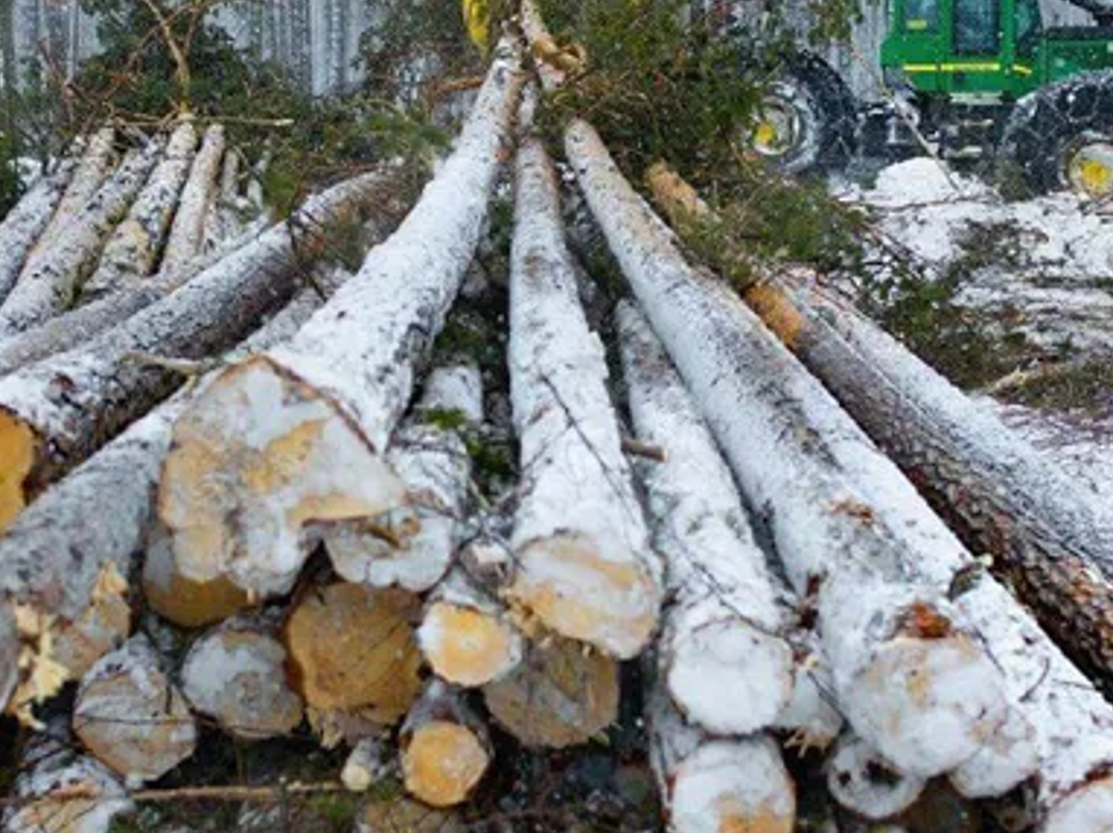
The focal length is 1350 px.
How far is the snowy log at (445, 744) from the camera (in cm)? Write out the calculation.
Edge pixels: (438, 679), (438, 808)
Real size ≈ 28.1 cm
Apparent size = 808 - 679 = 129 px
Depth = focal length * real size / apparent size = 1350 * 28.1 / 129 = 294.1 cm
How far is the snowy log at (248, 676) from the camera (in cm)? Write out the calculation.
Edge pixels: (248, 614), (248, 740)
Real size ≈ 29.7 cm
Apparent size = 740 - 614 = 126 px
Depth = focal length * real size / apparent size = 1350 * 29.7 / 126 = 318.2 cm
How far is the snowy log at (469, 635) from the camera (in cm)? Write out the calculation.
Edge pixels: (427, 597), (514, 670)
Real size ≈ 23.6 cm
Apparent size = sqrt((514 - 427)^2 + (670 - 597)^2) = 114 px
Depth = focal length * real size / apparent size = 1350 * 23.6 / 114 = 279.5 cm
